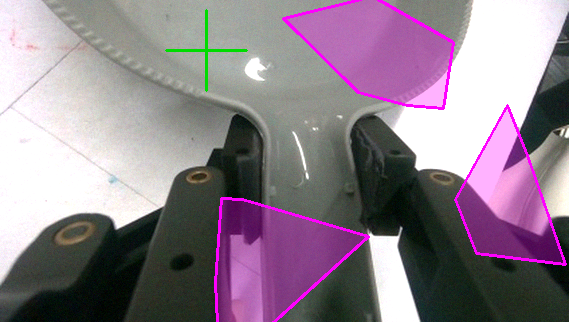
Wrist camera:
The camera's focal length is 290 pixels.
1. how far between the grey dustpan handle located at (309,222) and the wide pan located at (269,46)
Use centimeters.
Taking depth into account, the grey dustpan handle located at (309,222) and the wide pan located at (269,46) are 7.8 cm apart.
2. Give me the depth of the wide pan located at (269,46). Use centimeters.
Seen from the camera, the wide pan located at (269,46) lies at a depth of 12.5 cm.
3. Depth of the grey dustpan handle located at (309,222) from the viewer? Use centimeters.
The scene depth at the grey dustpan handle located at (309,222) is 8.7 cm.
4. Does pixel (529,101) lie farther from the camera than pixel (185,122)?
yes
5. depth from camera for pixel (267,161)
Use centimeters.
Measured from the camera, pixel (267,161) is 9.2 cm away.
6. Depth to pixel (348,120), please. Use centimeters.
Judging by eye, pixel (348,120) is 10.1 cm from the camera.
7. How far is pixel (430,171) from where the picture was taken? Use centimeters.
The distance between the lens and pixel (430,171) is 8.2 cm.
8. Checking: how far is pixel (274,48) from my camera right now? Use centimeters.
Pixel (274,48) lies at roughly 12.5 cm from the camera.
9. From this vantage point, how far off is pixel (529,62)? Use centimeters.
From where the picture was taken, pixel (529,62) is about 18.5 cm away.
